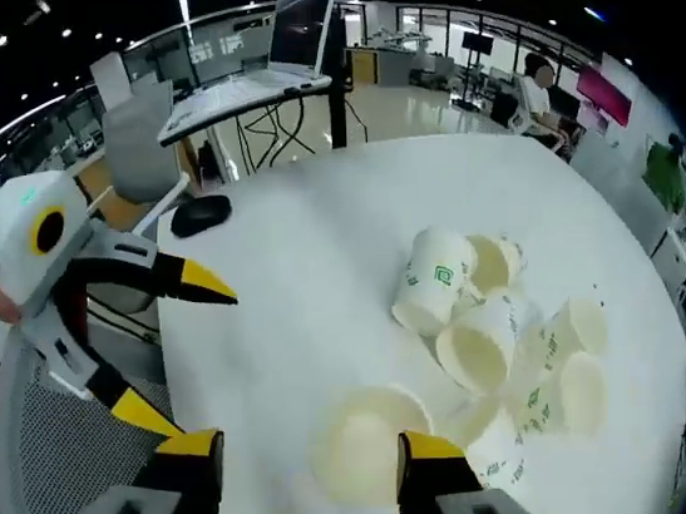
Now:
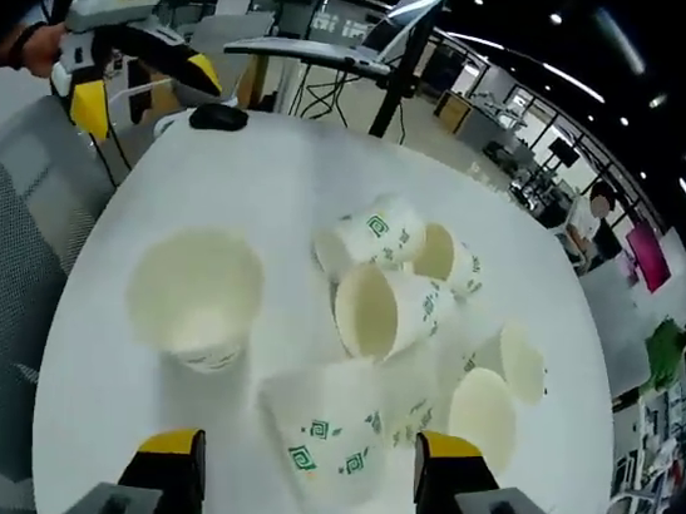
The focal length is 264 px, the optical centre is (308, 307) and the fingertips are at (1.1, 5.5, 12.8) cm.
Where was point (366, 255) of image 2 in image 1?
[447, 306]
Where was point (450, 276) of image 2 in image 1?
[509, 278]
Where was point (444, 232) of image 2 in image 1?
[487, 241]
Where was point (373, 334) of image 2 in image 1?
[482, 369]
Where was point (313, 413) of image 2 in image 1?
[485, 461]
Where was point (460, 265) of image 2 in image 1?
[513, 264]
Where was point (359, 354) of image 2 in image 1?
[474, 387]
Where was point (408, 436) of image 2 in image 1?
[535, 426]
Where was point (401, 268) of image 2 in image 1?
[476, 301]
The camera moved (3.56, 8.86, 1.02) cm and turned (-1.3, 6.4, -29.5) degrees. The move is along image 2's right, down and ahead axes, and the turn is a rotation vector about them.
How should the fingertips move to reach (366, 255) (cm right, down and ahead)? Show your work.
Match in image 1: (447, 306)
Lens distortion: too large to triangulate
Depth by eye ≈ 20.3 cm
Right of the camera ≈ 4.6 cm
Down from the camera ≈ -4.2 cm
From the fingertips = (right, down, depth) − fingertips = (4.6, -4.2, 20.3) − (1.1, 5.5, 12.8) = (3.5, -9.7, 7.5) cm
Is that point where the fingertips would close? no
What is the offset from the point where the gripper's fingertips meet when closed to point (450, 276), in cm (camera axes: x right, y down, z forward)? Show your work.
Match in image 1: (509, 278)
Lens distortion: too large to triangulate
Depth by eye ≈ 20.9 cm
Right of the camera ≈ 12.6 cm
Down from the camera ≈ -2.8 cm
From the fingertips = (right, down, depth) − fingertips = (12.6, -2.8, 20.9) − (1.1, 5.5, 12.8) = (11.5, -8.3, 8.1) cm
Is that point where the fingertips would close? no
